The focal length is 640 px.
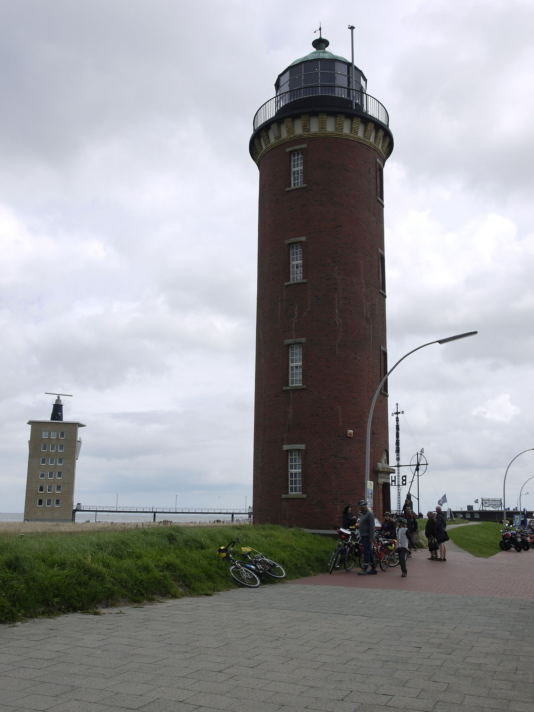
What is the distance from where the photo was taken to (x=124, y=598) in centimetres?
1115

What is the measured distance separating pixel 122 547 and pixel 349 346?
1577 centimetres

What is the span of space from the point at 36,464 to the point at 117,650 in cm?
7675

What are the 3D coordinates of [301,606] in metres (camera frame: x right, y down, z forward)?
(0.61, 4.49, 11.41)

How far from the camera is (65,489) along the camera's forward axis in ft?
260

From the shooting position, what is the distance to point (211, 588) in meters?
13.1

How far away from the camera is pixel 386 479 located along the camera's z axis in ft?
90.9

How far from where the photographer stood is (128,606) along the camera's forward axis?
431 inches

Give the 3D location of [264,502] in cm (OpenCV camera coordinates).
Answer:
(-13, 619, 2691)

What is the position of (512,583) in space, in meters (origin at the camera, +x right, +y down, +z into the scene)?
(6.34, 5.87, 16.39)

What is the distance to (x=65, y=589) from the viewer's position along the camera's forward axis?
33.8 ft

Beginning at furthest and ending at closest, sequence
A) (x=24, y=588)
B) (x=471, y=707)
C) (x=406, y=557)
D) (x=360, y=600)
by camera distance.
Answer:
1. (x=406, y=557)
2. (x=360, y=600)
3. (x=24, y=588)
4. (x=471, y=707)

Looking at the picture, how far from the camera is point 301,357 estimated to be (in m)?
27.0

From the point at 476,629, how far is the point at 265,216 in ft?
75.5

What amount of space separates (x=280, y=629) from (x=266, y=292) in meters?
20.8

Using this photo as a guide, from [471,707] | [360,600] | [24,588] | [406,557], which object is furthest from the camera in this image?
[406,557]

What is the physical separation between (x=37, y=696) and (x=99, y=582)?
17.5 ft

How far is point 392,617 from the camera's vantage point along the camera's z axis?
1032 centimetres

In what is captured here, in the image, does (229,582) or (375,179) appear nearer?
(229,582)

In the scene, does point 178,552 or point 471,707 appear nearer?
point 471,707

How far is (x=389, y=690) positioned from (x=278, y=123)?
2747cm

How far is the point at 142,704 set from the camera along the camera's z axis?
5.57m

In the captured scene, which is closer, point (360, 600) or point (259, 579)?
point (360, 600)
